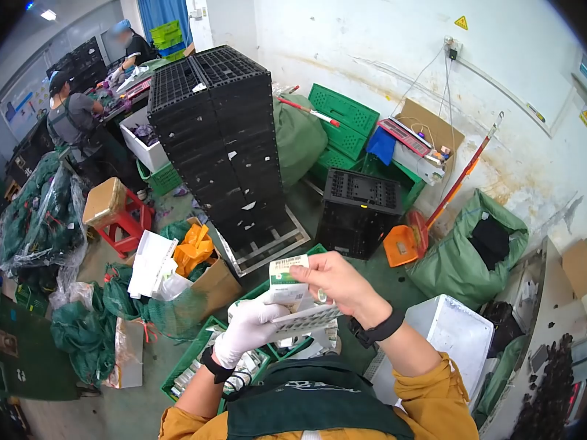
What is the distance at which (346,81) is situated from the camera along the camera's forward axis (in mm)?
1380

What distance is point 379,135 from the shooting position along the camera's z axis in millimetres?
1210

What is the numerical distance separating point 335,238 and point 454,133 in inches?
42.98

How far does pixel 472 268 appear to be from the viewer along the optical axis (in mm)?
934

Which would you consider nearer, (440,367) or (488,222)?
(440,367)

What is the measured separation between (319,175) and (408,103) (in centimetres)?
92.8

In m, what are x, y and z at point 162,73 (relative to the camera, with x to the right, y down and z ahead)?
(-0.593, -0.679, 0.738)

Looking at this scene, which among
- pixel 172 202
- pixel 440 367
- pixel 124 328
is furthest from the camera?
pixel 172 202

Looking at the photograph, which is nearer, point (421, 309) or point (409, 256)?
point (421, 309)

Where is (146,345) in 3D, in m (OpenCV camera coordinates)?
(-1.040, 0.872, 1.154)

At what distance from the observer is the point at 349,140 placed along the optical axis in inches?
62.06

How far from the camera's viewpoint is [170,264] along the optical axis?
0.894 meters

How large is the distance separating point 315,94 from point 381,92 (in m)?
0.563

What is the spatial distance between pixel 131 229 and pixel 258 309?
1.574m

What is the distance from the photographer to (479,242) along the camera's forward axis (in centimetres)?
104.8

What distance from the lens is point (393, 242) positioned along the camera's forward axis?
5.211ft

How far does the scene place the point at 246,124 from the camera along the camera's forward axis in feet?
2.369

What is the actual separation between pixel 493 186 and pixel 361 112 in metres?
1.024

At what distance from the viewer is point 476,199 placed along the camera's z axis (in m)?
1.040

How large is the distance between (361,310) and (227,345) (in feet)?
0.674

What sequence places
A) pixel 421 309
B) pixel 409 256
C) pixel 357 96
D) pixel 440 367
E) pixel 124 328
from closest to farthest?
pixel 440 367
pixel 421 309
pixel 124 328
pixel 357 96
pixel 409 256

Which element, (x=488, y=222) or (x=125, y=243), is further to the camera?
(x=125, y=243)

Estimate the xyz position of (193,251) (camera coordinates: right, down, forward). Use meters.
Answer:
(-0.464, 0.141, 0.963)
